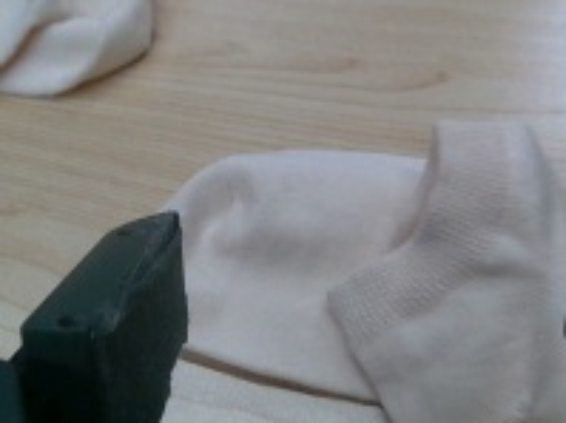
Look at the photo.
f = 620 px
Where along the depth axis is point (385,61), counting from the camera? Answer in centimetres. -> 22.6cm.
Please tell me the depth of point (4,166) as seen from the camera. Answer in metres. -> 0.224m.
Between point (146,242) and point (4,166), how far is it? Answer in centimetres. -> 15.7cm.
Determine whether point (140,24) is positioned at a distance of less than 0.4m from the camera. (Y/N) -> Y.
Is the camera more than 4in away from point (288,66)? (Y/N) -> Y.
